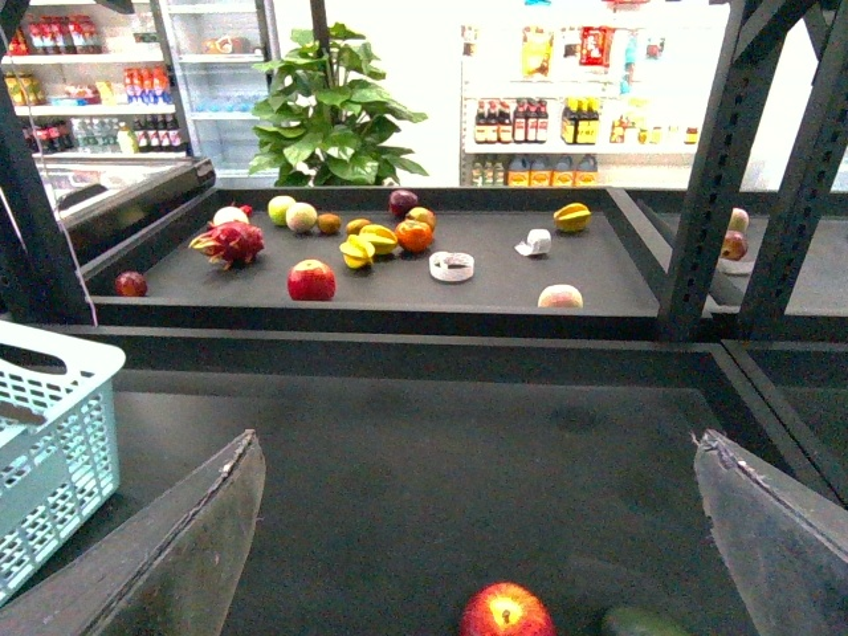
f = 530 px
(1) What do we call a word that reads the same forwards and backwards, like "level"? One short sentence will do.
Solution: It is called a palindrome.
(2) How far is the red apple near (504, 612) beyond where the jaws currently end, along the gripper axis, in inches?
Solution: approximately 7.6 inches
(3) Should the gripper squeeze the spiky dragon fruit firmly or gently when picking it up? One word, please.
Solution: Gently
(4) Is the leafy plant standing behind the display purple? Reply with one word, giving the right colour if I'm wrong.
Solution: Green
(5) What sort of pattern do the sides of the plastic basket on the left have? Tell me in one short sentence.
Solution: Its sides are covered in a grid of small openings.
(6) alignment move for the red apple near (504, 612), in inches?
Solution: 2.4 inches to the right and 14.7 inches down
